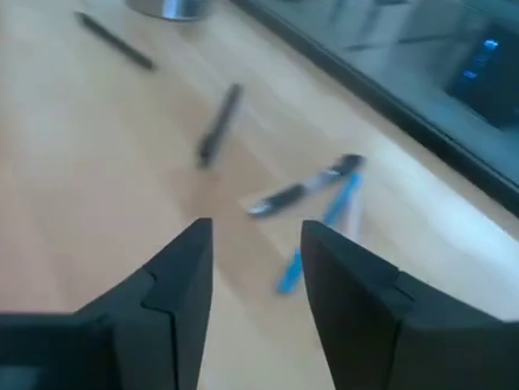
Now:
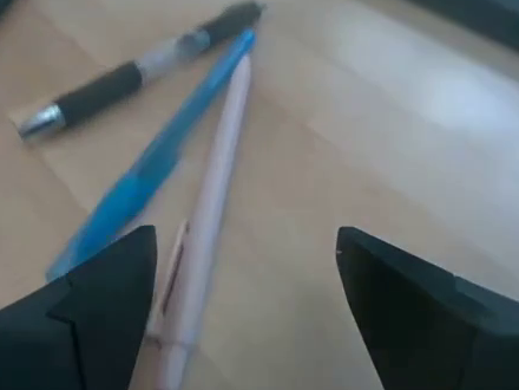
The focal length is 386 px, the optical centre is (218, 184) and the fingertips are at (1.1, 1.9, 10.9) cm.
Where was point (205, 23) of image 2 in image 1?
[333, 165]
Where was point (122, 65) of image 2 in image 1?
[293, 183]
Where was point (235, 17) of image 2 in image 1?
[350, 164]
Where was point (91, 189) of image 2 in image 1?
[286, 247]
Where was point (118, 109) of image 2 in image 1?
[292, 208]
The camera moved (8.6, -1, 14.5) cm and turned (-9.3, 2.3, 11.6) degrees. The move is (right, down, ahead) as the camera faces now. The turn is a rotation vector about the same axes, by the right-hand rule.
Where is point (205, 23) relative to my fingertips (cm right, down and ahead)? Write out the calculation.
Match in image 1: (333, 165)
Lens distortion: small
With the camera's turn undone = (333, 165) rotated by (9.3, -2.3, -11.6) degrees = (307, 80)
Shift in x = 307 - 205 = 102 px
Pixels from centre = 307 - 218 = 89 px
Depth = (focal length × move right - pixels from centre × move ahead) / shift = (386 × 8.6 - 89 × 14.5) / 102 = (3319.6 - 1290.5) / 102 = 2029.1 / 102 = 19.9 cm
Right of the camera = (x - centre x) × depth / focal length = (205 - 218) × 19.9 / 386 = -0.7 cm
Down from the camera = (y - centre y) × depth / focal length = (23 - 184) × 19.9 / 386 = -8.3 cm
Offset = (right, down, depth) - fingertips = (-0.7, -8.3, 19.9) - (1.1, 1.9, 10.9) = (-1.8, -10.2, 9.0) cm
If I closed now, would that point be between the fingertips? no
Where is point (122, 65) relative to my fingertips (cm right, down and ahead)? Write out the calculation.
Match in image 1: (293, 183)
Lens distortion: small
With the camera's turn undone = (293, 183) rotated by (9.3, -2.3, -11.6) degrees = (270, 107)
Shift in x = 270 - 122 = 148 px
Pixels from centre = 270 - 218 = 52 px
Depth = (focal length × move right - pixels from centre × move ahead) / shift = (386 × 8.6 - 52 × 14.5) / 148 = (3319.6 - 754) / 148 = 2565.6 / 148 = 17.3 cm
Right of the camera = (x - centre x) × depth / focal length = (122 - 218) × 17.3 / 386 = -4.3 cm
Down from the camera = (y - centre y) × depth / focal length = (65 - 184) × 17.3 / 386 = -5.3 cm
Offset = (right, down, depth) - fingertips = (-4.3, -5.3, 17.3) - (1.1, 1.9, 10.9) = (-5.4, -7.2, 6.4) cm
If I closed now, would that point be between the fingertips? no
